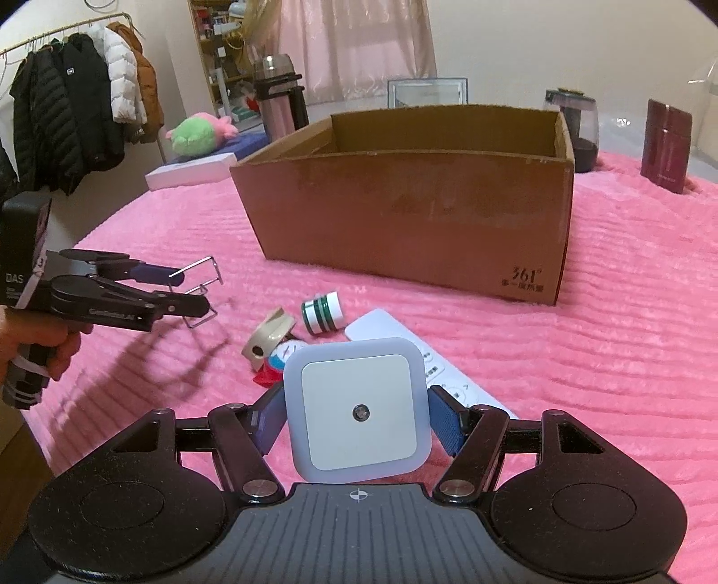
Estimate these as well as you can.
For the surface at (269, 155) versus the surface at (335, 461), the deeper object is the surface at (269, 155).
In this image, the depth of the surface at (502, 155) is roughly 19 centimeters.
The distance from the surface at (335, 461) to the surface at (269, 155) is 36 centimeters.
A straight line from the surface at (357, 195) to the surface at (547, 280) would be 17 centimeters long.
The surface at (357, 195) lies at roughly 27 centimeters from the camera.
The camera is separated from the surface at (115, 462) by 5 centimeters.
